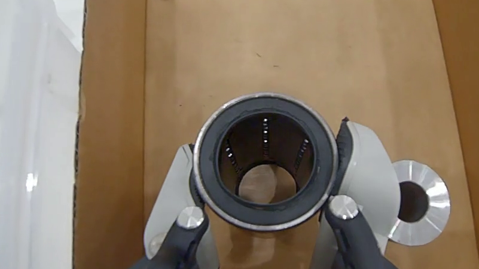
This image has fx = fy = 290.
**Question:** I need to know which is nearer the camera, the black cylindrical linear bearing or the silver flanged bushing.
**Answer:** black cylindrical linear bearing

**Question:** how far the black cylindrical linear bearing at pixel (215, 195) from the silver flanged bushing at pixel (432, 200)
(in centimeters) Leave out the unit.
**Answer:** 9.6

**Question:** From this photo, how wide is the black cylindrical linear bearing? (in centimeters) Leave out the unit.
**Answer:** 5.1

